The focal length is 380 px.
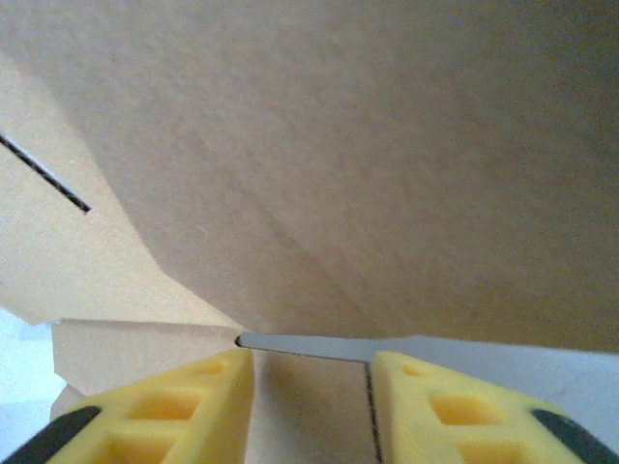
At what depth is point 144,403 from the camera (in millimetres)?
67

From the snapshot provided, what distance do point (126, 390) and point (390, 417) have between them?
0.161 feet

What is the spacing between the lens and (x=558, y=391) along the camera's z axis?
138 millimetres

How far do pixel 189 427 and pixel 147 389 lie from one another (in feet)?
0.05

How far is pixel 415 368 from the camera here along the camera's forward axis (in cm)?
8.0

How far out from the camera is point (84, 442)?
0.06 meters

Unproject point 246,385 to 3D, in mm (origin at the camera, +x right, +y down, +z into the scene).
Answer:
(-13, 33, 82)

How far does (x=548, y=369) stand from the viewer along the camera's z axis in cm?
13.8

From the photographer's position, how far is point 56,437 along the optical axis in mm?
56

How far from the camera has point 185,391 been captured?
0.233 ft

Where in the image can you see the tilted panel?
(338, 145)

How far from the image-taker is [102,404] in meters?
0.07

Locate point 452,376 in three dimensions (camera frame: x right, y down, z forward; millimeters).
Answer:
(29, 29, 76)

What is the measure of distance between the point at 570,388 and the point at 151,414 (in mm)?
142

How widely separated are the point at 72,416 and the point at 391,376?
0.06m
